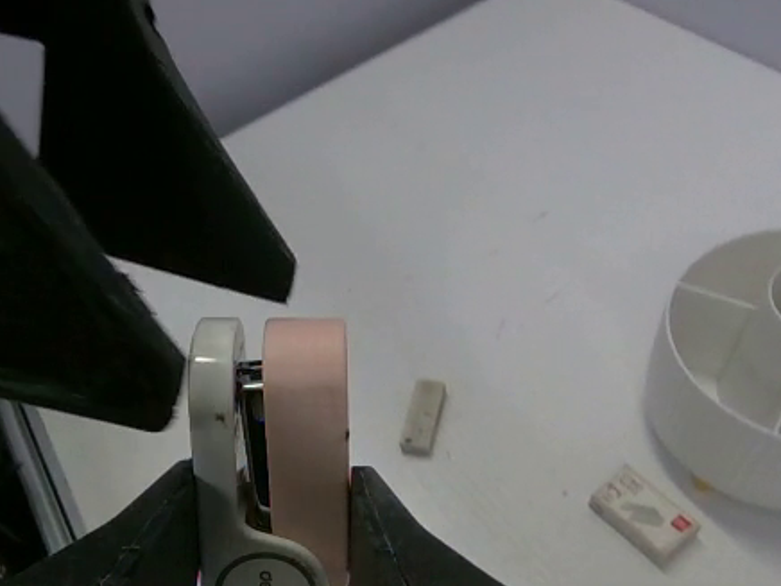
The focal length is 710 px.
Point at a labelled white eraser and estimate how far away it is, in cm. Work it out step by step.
Pixel: (627, 502)
Edge pixels: (625, 538), (661, 493)
Size in pixels = sqrt((661 - 625)^2 + (538 - 493)^2) = 58 px
Real size ≈ 3.4 cm
Depth = focal length * real size / size in pixels = 710 * 3.4 / 58 = 41.6 cm
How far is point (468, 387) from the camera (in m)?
0.497
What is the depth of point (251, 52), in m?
0.733
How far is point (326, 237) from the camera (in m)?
0.612
